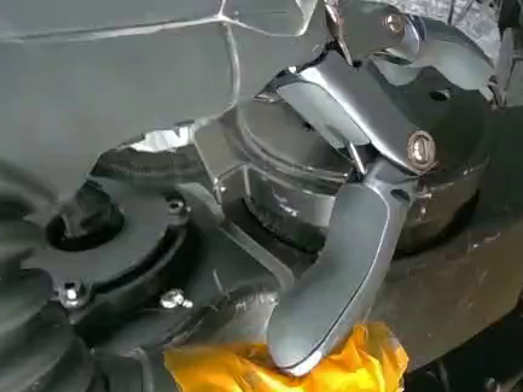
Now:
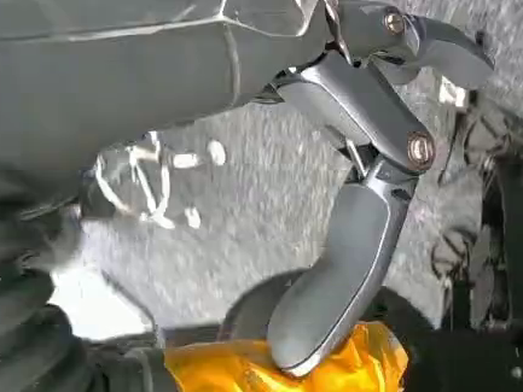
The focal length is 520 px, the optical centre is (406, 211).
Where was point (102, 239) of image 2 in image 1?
hidden
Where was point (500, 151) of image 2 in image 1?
out of view
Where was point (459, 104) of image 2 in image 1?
out of view
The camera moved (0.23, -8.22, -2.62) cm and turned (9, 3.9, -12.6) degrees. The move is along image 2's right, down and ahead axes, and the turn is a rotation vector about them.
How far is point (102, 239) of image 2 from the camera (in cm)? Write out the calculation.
Same point in image 1: hidden, so can't triangulate
Estimated depth ≈ 141.4 cm
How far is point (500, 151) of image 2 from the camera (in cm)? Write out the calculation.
Same point in image 1: out of view, so can't triangulate
Estimated depth ≈ 64.9 cm
